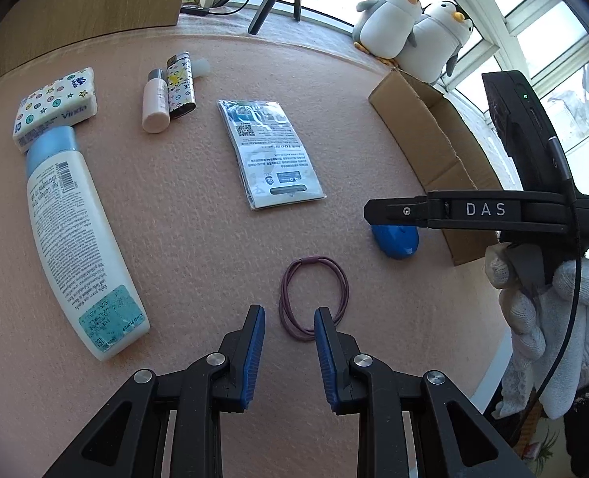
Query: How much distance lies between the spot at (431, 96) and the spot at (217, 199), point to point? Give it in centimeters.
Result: ~39.4 cm
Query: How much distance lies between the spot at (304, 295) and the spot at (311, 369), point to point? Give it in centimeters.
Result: ~4.7 cm
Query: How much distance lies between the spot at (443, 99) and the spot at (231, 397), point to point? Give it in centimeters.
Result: ~48.7 cm
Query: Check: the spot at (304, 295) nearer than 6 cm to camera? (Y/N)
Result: N
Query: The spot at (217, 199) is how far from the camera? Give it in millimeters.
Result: ~150 mm
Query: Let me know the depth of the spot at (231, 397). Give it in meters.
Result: ~0.063 m
